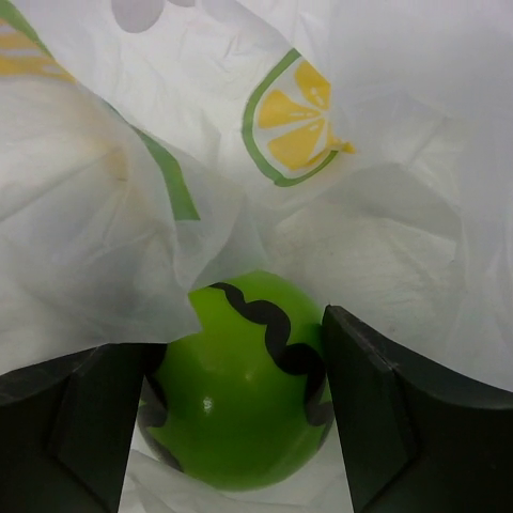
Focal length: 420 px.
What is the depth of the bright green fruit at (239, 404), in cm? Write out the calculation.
True size ~ 6.9 cm
Endpoints: (205, 481), (293, 287)
Size in the image = sqrt((293 - 205)**2 + (481 - 287)**2) = 213 px
Depth = focal length * true size / size in the image = 420 * 6.9 / 213 = 13.6 cm
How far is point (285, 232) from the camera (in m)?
0.201
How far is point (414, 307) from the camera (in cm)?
17.6
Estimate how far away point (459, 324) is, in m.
0.169
